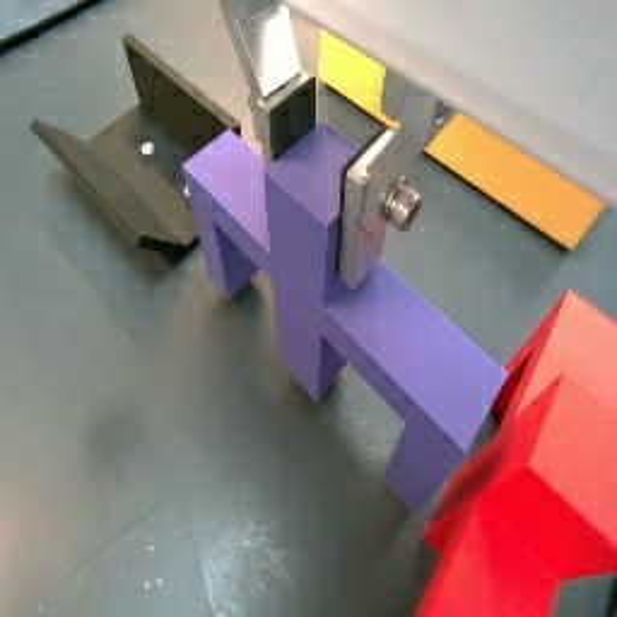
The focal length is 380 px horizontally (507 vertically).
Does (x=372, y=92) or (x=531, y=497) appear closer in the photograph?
(x=531, y=497)

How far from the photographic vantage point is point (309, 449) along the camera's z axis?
0.206m

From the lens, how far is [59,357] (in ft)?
0.735

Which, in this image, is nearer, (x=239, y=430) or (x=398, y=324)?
(x=398, y=324)

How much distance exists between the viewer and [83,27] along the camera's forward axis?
37.2 centimetres

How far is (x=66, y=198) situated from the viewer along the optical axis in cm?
27.8

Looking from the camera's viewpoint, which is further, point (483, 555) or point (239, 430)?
point (239, 430)

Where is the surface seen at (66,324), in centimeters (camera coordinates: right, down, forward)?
(-14.8, 0.8, 23.4)

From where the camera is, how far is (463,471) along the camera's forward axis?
7.15 inches

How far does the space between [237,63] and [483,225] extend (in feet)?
0.802

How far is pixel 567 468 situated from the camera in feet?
0.345

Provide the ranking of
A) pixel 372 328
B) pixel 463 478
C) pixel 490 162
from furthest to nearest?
pixel 490 162
pixel 463 478
pixel 372 328

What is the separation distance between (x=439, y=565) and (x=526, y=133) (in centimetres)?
11.8

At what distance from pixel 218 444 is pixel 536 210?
0.245 m

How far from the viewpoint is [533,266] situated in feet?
0.860

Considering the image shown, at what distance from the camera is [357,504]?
0.640 ft

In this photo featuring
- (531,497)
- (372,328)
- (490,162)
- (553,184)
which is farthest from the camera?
(490,162)

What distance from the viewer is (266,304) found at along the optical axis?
244 millimetres

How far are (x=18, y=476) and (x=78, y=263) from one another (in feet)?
0.347

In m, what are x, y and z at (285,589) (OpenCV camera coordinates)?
(-0.008, 0.101, 0.178)

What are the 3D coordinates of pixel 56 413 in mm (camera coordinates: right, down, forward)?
(-138, 45, 210)

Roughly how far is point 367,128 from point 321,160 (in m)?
0.200

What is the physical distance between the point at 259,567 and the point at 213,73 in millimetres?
311
